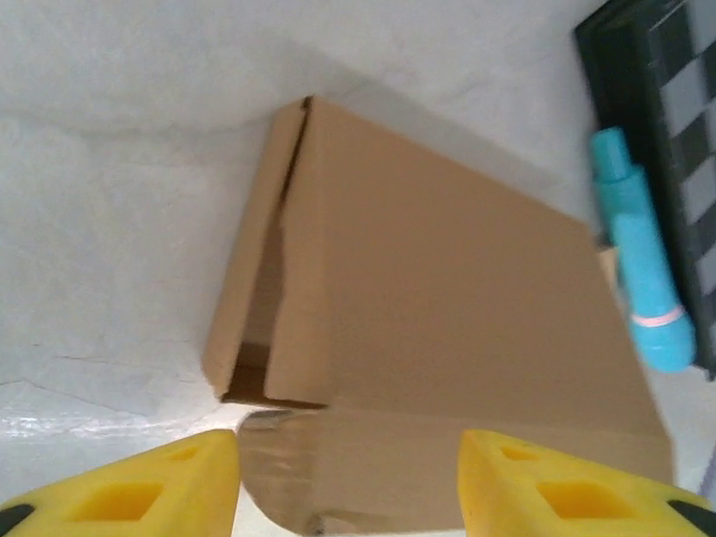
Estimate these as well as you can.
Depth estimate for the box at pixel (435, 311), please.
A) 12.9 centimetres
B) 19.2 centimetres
B

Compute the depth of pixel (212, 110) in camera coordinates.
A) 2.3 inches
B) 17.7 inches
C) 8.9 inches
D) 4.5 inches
C

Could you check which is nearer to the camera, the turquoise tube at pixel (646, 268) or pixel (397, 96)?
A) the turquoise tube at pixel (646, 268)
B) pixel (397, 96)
B

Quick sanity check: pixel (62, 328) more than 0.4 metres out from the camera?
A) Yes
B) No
B

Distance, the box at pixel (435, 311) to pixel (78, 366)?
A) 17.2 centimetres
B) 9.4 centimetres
A

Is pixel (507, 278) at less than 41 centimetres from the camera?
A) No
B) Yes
B

